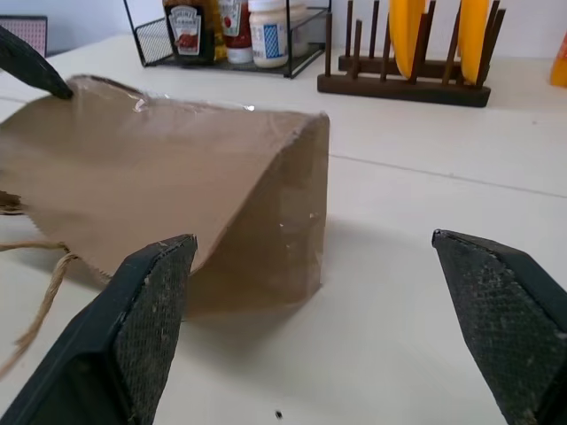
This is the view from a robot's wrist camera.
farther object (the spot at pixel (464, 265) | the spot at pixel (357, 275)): spot at pixel (357, 275)
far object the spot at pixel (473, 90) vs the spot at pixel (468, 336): spot at pixel (473, 90)
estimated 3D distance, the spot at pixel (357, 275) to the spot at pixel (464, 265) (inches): 5.0
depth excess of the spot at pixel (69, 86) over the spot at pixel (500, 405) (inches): 7.5
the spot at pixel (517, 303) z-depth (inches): 2.7
